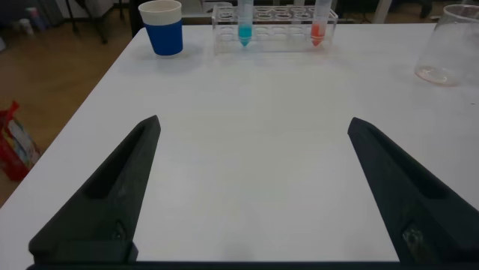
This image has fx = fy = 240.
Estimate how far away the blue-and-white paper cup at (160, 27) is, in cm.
43.2
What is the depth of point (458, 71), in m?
0.383
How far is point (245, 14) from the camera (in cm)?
44.7
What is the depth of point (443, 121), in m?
0.343
